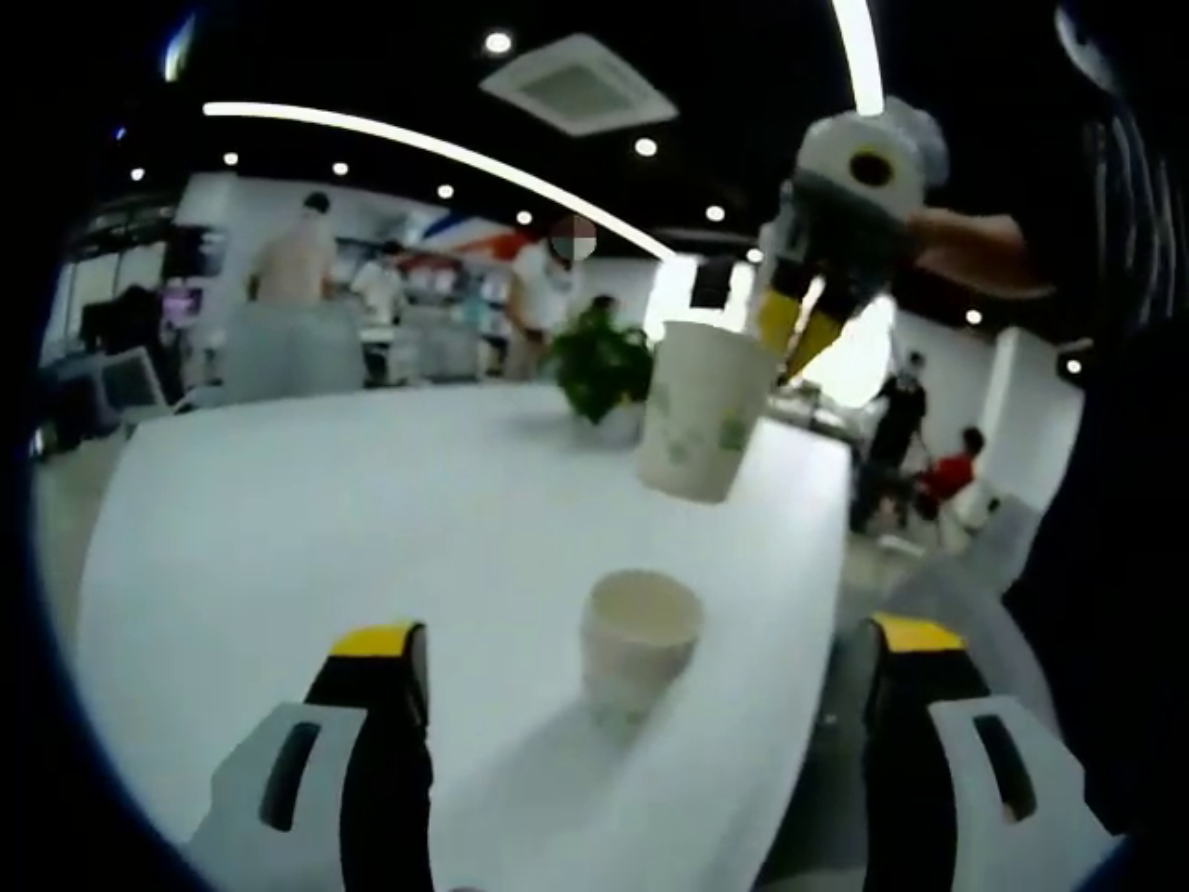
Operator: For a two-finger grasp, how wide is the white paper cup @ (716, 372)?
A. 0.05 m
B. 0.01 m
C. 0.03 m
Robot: A
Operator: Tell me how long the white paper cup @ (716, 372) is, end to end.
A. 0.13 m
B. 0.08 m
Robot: B
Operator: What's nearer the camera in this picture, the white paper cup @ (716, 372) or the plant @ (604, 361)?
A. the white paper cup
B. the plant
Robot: A
